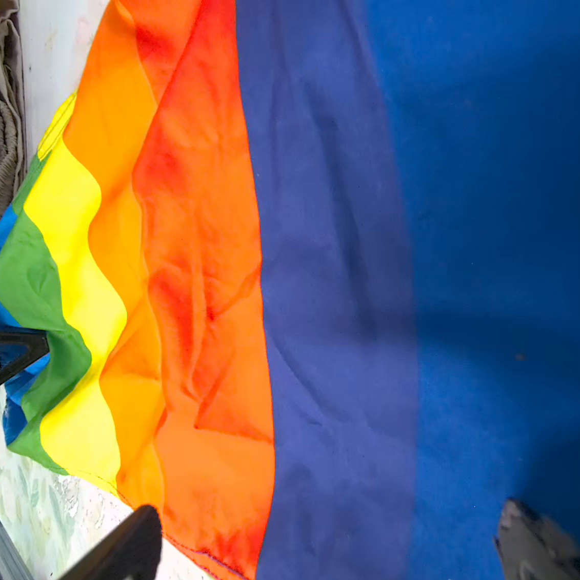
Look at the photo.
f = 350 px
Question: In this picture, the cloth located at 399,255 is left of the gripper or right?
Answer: right

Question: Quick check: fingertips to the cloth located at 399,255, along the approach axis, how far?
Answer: 5.0 centimeters

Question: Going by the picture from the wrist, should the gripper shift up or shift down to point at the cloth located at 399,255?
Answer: up

